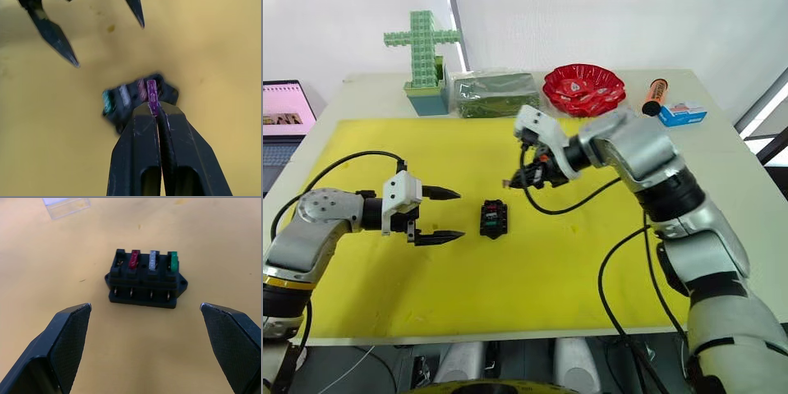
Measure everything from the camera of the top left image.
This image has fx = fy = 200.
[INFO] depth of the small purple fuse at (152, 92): 9.6 cm
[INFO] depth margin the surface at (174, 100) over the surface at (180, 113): 10.3 cm
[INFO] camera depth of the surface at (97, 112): 20.3 cm
